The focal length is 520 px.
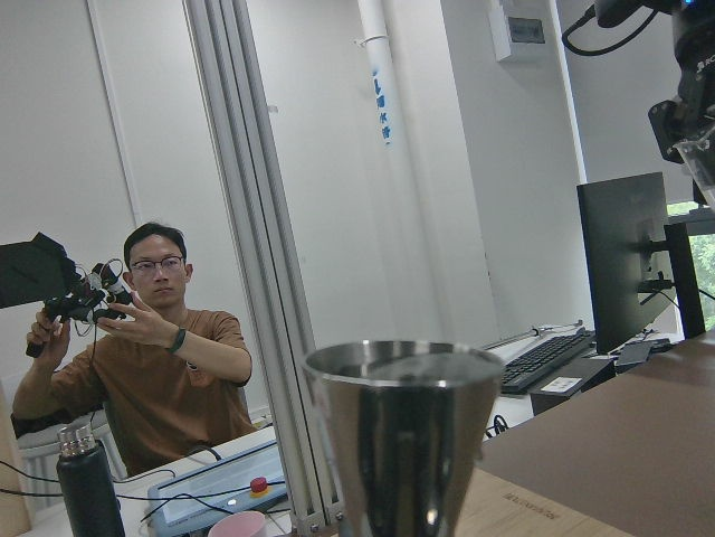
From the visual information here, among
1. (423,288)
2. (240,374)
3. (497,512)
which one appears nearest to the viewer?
(497,512)

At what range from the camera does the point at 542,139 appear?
8.812ft

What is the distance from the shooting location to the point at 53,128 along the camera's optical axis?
221.4 centimetres

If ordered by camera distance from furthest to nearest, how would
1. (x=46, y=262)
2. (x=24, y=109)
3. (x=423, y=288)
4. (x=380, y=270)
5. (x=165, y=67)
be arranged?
(x=380, y=270), (x=423, y=288), (x=165, y=67), (x=24, y=109), (x=46, y=262)

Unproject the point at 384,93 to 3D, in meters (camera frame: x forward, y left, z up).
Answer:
(2.648, -0.137, 0.907)

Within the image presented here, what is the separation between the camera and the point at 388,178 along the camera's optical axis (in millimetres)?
2824

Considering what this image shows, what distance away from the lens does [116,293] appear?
115.6 cm

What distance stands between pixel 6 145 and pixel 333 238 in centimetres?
153.2

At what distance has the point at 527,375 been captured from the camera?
4.057 ft

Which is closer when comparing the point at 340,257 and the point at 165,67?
the point at 165,67

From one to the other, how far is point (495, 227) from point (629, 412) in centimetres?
179.9

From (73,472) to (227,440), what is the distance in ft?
2.58

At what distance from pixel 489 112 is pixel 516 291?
878mm

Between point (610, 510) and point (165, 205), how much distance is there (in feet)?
7.50

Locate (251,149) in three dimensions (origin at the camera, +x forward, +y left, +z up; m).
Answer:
(0.582, 0.119, 0.137)

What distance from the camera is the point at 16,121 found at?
2145 mm

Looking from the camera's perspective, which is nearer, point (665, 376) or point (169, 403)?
point (665, 376)

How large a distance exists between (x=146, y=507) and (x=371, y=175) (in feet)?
7.33

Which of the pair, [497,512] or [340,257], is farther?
[340,257]

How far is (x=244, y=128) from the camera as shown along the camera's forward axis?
0.58 metres

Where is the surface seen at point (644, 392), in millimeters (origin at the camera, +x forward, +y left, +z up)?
(827, -456, -192)

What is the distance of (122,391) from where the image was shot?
149.2 centimetres

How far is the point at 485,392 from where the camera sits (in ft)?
0.63
